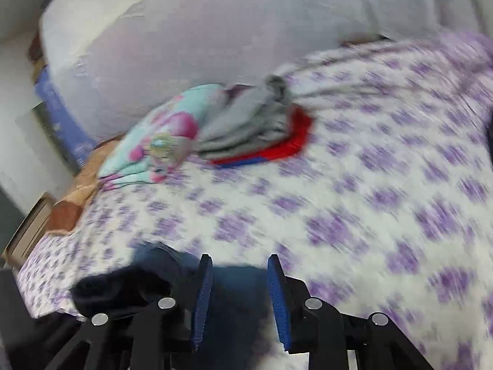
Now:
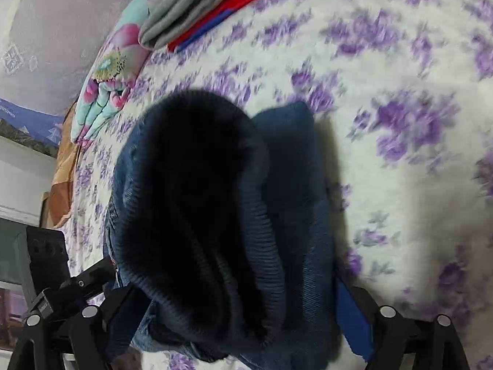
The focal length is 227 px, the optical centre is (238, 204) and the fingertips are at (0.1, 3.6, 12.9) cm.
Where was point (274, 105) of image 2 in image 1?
[260, 263]
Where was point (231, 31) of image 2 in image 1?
[258, 182]
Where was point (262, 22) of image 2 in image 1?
[280, 188]
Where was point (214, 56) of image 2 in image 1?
[239, 196]
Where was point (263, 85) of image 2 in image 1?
[260, 243]
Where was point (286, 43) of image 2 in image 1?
[285, 217]
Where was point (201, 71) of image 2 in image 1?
[227, 203]
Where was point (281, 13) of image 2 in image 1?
[294, 188]
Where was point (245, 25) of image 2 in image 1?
[269, 183]
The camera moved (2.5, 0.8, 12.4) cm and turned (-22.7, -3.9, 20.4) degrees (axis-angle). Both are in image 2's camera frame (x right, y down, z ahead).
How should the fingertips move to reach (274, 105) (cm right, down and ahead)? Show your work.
Same point in image 1: (260, 263)
Lens distortion: too large to triangulate
Depth by eye ~ 13.3 cm
Right of the camera ~ 2.3 cm
Down from the camera ~ -6.3 cm
Offset = (right, down, depth) - fingertips = (2.3, -6.3, 13.3) - (0.1, 3.6, 12.9) = (2.2, -9.9, 0.4) cm
Is that point where the fingertips would close? no
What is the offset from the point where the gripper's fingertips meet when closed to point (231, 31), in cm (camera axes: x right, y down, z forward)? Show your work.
Same point in image 1: (258, 182)
Lens distortion: too large to triangulate
Depth by eye ~ 20.1 cm
Right of the camera ~ -0.8 cm
Down from the camera ~ -19.5 cm
Offset = (right, down, depth) - fingertips = (-0.8, -19.5, 20.1) - (0.1, 3.6, 12.9) = (-0.9, -23.1, 7.2) cm
Is that point where the fingertips would close? no
